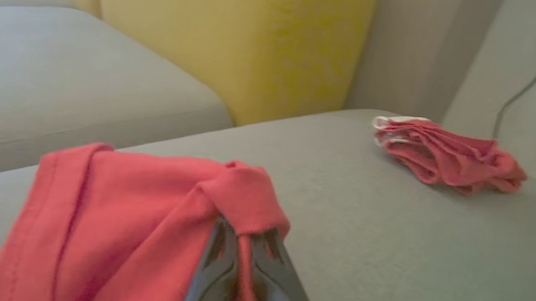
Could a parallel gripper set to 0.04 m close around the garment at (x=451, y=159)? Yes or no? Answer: no
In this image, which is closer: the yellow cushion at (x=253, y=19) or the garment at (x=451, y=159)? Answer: the garment
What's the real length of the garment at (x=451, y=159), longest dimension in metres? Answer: roughly 0.210 m
